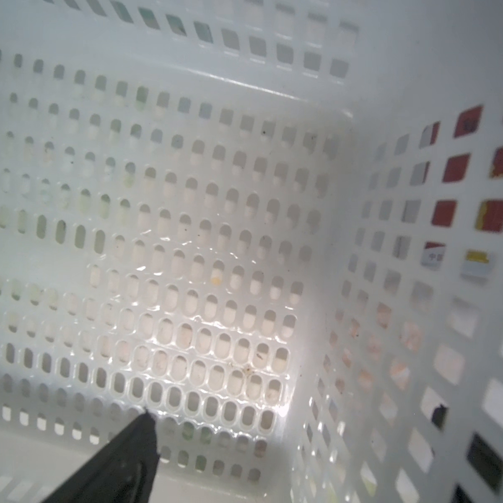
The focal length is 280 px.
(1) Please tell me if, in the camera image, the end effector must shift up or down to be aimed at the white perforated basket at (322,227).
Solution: up
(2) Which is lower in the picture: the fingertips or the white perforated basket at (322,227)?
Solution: the fingertips
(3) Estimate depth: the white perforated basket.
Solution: 14.6 cm
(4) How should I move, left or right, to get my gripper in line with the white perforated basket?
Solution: right
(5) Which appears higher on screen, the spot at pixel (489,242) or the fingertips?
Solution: the spot at pixel (489,242)
